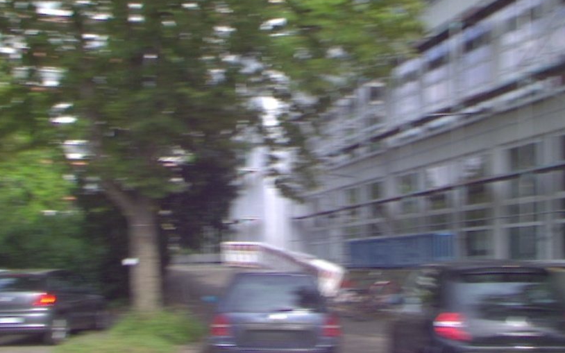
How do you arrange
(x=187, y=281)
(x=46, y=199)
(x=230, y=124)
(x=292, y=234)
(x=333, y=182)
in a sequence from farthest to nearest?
(x=46, y=199) > (x=292, y=234) > (x=333, y=182) > (x=187, y=281) > (x=230, y=124)

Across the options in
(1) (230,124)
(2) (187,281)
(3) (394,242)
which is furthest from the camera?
(2) (187,281)

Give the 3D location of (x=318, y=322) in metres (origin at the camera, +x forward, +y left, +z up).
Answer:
(8.04, -0.43, -1.67)

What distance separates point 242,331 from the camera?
7.94m

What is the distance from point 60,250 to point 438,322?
62.0 feet

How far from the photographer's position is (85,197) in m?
18.9

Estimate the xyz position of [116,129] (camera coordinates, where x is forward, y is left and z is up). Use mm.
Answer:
(19468, 4672, 1254)

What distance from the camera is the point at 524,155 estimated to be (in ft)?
57.7

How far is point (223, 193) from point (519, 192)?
8.02 meters

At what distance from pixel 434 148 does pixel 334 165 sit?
1013cm

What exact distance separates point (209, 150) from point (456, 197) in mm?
7212

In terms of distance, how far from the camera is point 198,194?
19217mm

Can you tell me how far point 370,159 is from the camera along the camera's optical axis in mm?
23987

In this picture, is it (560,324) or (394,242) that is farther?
(394,242)

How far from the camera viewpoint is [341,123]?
990 inches

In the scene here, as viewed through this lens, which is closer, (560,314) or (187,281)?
(560,314)

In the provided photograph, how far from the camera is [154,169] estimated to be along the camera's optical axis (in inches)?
499

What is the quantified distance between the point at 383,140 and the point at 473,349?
1666cm

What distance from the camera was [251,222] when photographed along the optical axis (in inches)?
1232

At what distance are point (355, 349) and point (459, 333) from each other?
579 cm

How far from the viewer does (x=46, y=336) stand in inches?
557

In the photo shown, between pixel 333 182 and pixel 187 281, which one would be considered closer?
pixel 187 281

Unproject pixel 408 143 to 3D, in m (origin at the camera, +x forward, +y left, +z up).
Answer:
(21.59, -3.93, 0.95)
